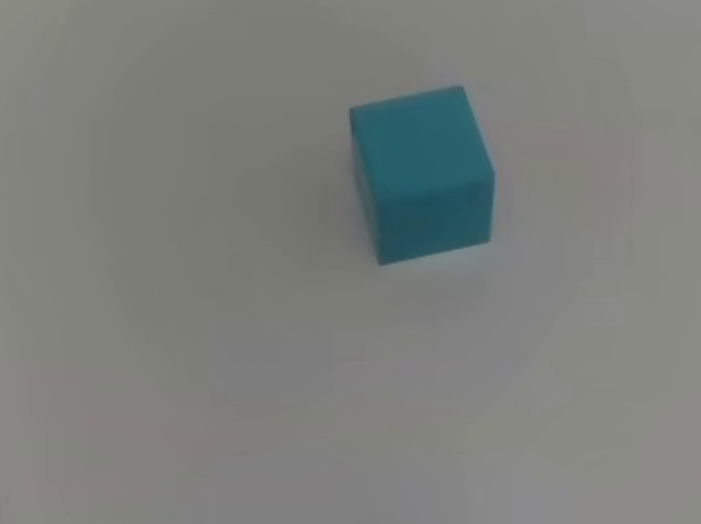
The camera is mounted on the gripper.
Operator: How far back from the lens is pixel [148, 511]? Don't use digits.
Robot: Three hundred seventy millimetres.
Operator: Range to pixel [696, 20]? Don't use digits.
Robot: Four hundred sixty-seven millimetres.
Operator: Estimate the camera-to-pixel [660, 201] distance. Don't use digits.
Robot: Four hundred twenty-two millimetres.
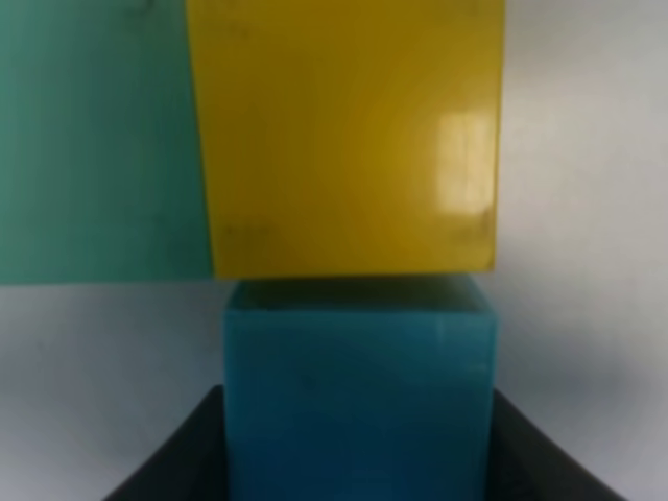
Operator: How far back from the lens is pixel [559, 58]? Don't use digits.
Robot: One hundred twenty-three millimetres.
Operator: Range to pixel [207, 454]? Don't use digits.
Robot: Ninety millimetres.
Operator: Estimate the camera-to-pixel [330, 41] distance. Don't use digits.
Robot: Seventy-seven millimetres.
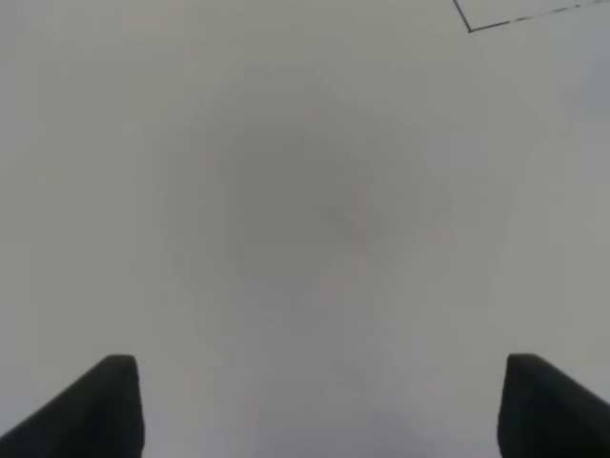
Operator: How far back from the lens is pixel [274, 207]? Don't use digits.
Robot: Four hundred forty millimetres.
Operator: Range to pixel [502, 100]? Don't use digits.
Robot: Four hundred sixty-six millimetres.
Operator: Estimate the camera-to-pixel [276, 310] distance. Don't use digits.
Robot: Three hundred ninety-five millimetres.
